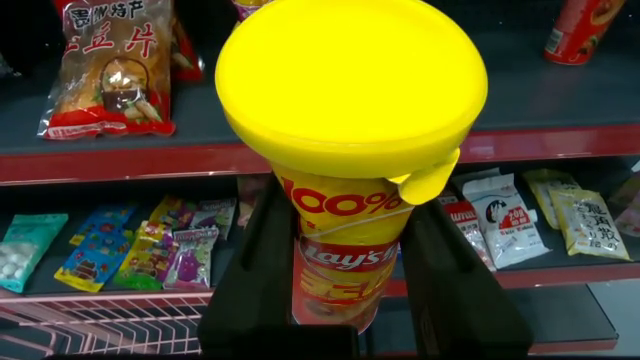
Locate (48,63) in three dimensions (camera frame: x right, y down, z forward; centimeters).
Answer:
(-51.0, -23.3, 59.8)

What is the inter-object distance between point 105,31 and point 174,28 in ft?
0.35

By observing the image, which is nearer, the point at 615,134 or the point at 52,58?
the point at 615,134

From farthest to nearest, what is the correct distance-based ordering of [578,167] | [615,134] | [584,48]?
1. [578,167]
2. [584,48]
3. [615,134]

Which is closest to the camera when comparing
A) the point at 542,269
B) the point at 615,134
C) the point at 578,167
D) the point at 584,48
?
the point at 615,134

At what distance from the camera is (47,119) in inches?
17.79

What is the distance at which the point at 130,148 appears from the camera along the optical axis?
1.371 ft

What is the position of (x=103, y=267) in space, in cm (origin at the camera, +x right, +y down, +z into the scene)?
(-51.7, 18.9, 76.3)

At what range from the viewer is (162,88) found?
45.4 centimetres

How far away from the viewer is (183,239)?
0.78 metres

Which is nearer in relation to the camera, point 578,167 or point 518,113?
point 518,113

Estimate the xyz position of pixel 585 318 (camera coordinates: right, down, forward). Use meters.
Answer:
(0.894, 0.441, 1.095)

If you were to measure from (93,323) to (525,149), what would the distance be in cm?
77.0

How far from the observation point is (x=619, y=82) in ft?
1.58

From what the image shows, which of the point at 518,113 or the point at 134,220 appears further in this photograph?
the point at 134,220

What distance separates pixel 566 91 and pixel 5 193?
1.35m

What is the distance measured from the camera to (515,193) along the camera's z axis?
811 millimetres

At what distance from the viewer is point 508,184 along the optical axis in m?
0.82

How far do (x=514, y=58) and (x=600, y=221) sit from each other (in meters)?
0.53

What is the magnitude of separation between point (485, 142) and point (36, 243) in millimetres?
1067

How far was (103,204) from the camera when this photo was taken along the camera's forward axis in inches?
35.22

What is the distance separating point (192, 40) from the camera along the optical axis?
54.9 centimetres

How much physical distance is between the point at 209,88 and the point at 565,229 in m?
0.85
